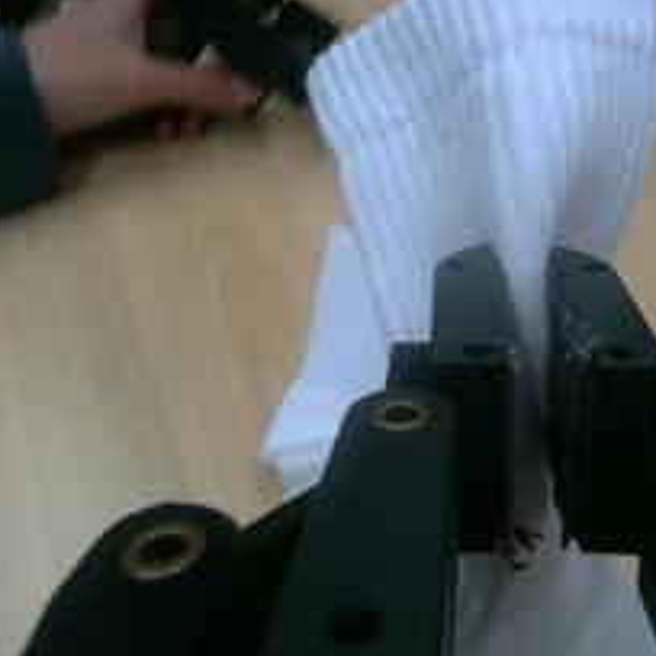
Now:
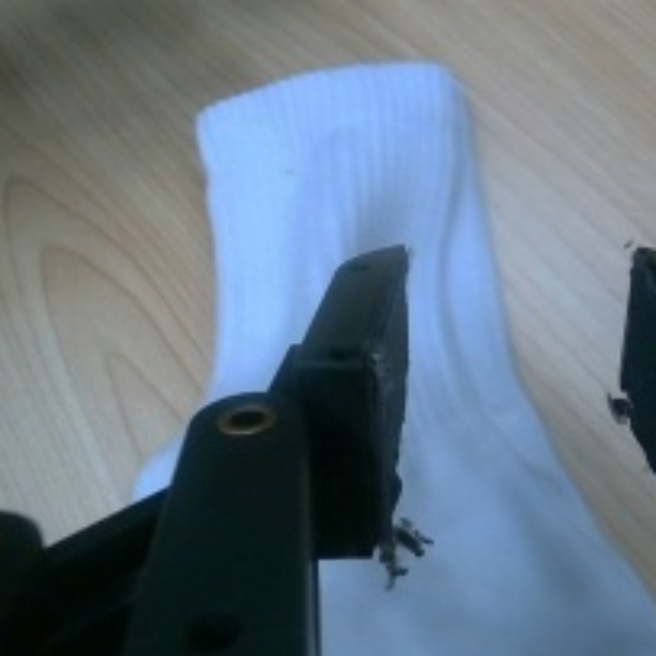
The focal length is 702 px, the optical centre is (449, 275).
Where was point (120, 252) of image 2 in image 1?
[262, 273]
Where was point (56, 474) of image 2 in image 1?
[213, 373]
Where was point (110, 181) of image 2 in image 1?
[262, 236]
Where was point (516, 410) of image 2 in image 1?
hidden
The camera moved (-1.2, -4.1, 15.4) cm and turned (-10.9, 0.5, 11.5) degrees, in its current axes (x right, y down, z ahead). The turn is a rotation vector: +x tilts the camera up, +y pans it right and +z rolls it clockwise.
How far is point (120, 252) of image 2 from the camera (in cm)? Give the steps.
Match in image 1: (262, 273)
Lens distortion: small
Corrected for the turn = (262, 273) rotated by (10.9, -0.5, -11.5) degrees = (243, 178)
Parallax in x = 243 − 120 = 123 px
Pixels from centre = 243 − 449 = -206 px
Depth = (focal length × move right − pixels from centre × move ahead) / parallax = (702 × (-1.2) − (-206) × 15.4) / 123 = (-842.4 − (-3172.4)) / 123 = 2330 / 123 = 18.9 cm
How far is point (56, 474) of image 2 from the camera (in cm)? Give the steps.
Match in image 1: (213, 373)
Lens distortion: small
Corrected for the turn = (213, 373) rotated by (10.9, -0.5, -11.5) degrees = (220, 285)
Parallax in y = 285 − 474 = -189 px
Pixels from centre = 285 − 275 = 10 px
Depth = (focal length × move down − pixels from centre × move ahead) / parallax = (702 × (-4.1) − 10 × 15.4) / (-189) = (-2878.2 − 154) / (-189) = -3032.2 / (-189) = 16.0 cm
